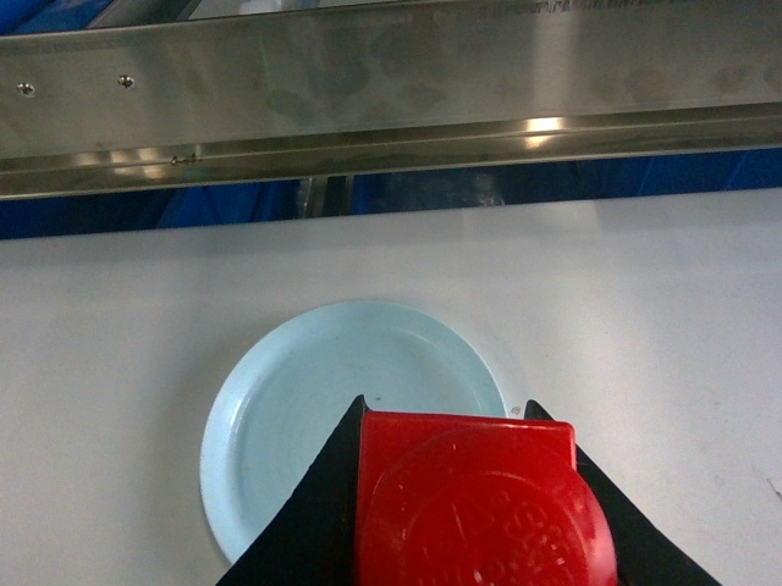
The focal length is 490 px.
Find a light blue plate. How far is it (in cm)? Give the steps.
Position in the image: (286, 396)
Edge pixels: (200, 474), (457, 335)
Size in pixels = sqrt((457 - 200)^2 + (474 - 335)^2) = 292 px
Actual size: about 18.0 cm
Depth = focal length * actual size / size in pixels = 490 * 18.0 / 292 = 30.2 cm
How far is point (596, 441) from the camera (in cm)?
30.0
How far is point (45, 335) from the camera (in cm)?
36.9
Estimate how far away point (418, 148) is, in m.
0.308
